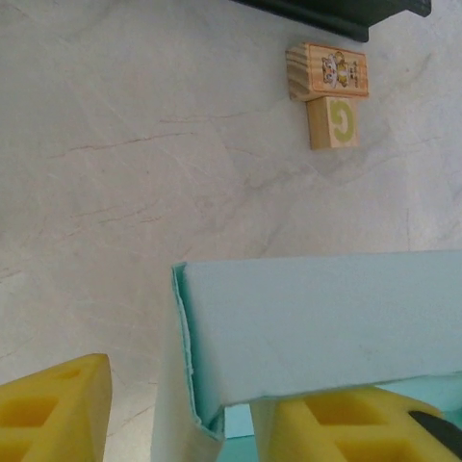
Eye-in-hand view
Would the test x > width / 2 evaluate to true for the picture block @ (x=327, y=70)?
yes
Would the green letter block @ (x=336, y=118) sit on the left once the photo is rotated through 180 degrees?
yes
